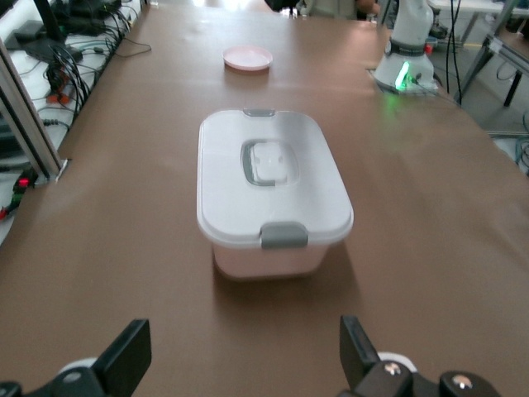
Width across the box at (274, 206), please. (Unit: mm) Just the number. 232
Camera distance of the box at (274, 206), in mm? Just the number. 473
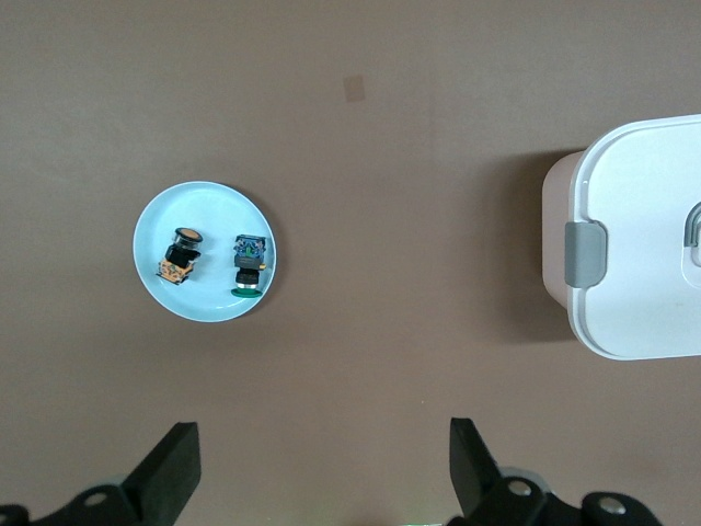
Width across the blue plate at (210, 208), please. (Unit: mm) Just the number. 183
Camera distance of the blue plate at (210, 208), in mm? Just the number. 549
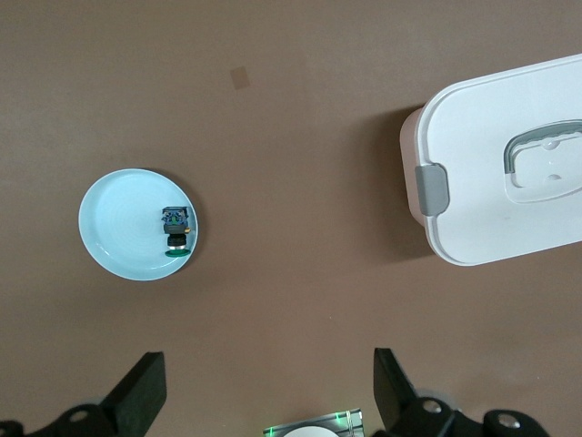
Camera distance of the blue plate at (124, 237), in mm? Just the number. 577
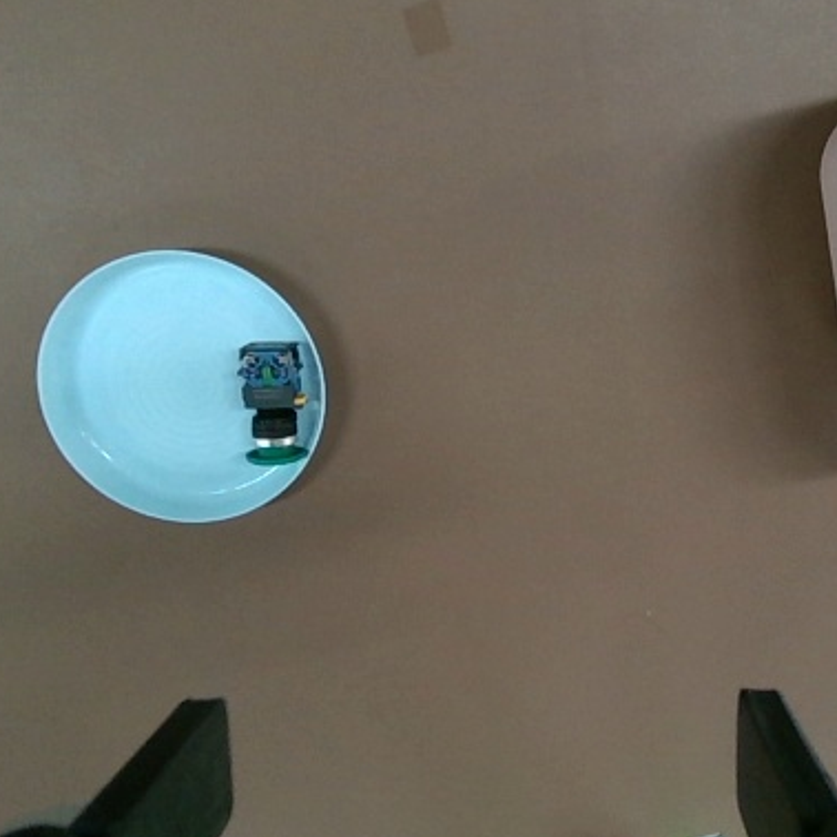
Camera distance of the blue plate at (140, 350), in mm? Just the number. 567
